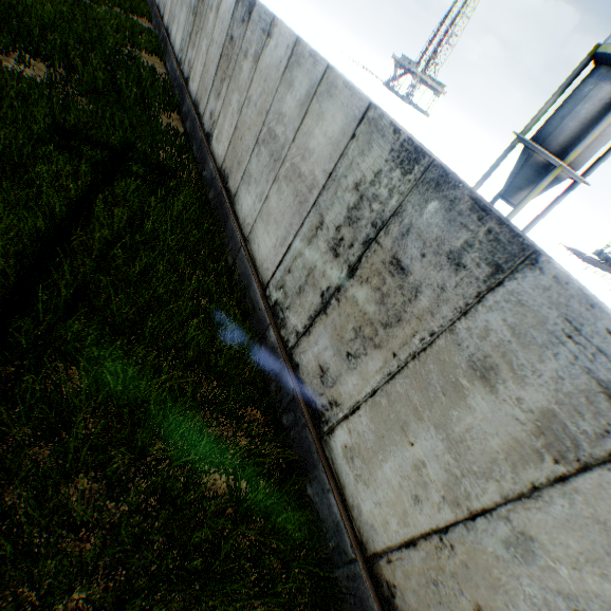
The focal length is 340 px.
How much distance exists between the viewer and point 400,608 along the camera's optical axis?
2.91m

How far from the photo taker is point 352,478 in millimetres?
3499

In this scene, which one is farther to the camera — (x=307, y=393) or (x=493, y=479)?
(x=307, y=393)

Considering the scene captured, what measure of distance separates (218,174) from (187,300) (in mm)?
3521

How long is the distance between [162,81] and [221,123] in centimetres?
560

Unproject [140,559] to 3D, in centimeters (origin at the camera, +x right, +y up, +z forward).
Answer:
(-141, -217, 285)

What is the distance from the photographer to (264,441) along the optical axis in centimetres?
401

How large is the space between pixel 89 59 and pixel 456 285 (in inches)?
460

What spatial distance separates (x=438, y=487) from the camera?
271 centimetres

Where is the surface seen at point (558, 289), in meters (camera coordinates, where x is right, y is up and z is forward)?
(1.62, 0.10, 2.16)

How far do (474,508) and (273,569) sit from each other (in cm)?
218

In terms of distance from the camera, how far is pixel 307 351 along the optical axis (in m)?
4.33

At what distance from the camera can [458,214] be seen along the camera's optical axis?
9.09ft

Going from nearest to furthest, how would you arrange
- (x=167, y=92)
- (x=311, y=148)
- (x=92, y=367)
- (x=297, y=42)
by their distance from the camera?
(x=92, y=367) → (x=311, y=148) → (x=297, y=42) → (x=167, y=92)

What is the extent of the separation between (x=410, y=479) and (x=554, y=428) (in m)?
1.28

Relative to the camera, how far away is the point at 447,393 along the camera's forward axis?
271 centimetres

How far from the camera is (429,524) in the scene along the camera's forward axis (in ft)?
9.01

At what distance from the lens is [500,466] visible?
7.70ft

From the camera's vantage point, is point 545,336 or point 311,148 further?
point 311,148

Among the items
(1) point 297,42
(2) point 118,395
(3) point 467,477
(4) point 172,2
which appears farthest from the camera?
(4) point 172,2

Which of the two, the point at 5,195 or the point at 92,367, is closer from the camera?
the point at 92,367

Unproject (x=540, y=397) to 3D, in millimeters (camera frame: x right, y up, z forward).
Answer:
(1534, -603, 2186)

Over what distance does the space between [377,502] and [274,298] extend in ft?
9.83
